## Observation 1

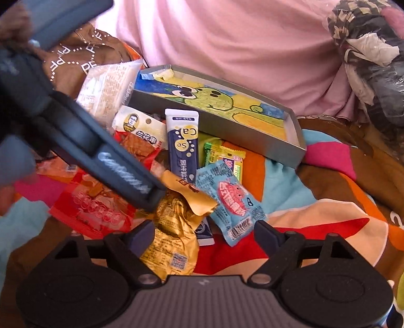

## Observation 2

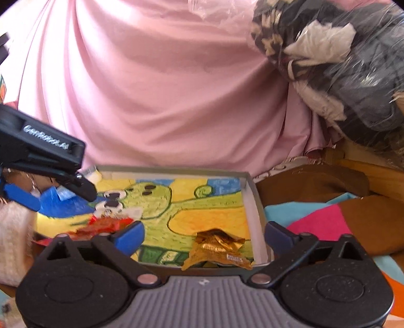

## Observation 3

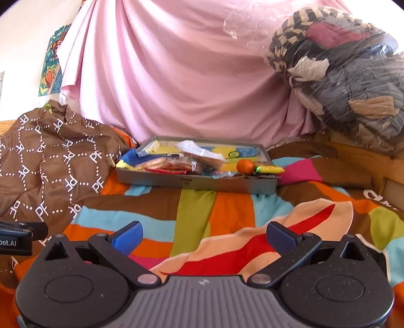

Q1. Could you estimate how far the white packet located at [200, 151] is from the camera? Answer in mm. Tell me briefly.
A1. Roughly 369 mm from the viewpoint.

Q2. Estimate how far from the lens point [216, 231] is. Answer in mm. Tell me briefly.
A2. Roughly 304 mm.

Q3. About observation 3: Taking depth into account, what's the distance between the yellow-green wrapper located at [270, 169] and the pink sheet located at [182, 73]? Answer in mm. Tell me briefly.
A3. About 452 mm apart.

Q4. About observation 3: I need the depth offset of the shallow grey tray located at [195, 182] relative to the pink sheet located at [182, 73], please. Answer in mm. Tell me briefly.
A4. Around -228 mm, I think.

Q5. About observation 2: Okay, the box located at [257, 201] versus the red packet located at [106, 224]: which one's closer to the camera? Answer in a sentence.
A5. The red packet is closer.

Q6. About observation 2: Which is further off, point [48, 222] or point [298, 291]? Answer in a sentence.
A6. Point [48, 222] sits farther back.

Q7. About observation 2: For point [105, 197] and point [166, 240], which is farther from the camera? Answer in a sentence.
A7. Point [105, 197] is further away.

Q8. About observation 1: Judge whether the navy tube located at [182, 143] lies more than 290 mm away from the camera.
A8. no

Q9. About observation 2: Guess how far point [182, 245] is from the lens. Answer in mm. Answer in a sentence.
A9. Point [182, 245] sits about 218 mm away.

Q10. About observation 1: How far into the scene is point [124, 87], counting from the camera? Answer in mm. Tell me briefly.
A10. Maybe 256 mm.

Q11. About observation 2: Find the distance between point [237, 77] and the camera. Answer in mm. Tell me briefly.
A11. Around 415 mm.

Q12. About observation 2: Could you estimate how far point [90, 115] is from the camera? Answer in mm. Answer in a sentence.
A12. Its depth is about 390 mm.

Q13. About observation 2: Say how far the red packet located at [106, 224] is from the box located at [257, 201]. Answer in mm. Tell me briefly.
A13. Looks like 209 mm.

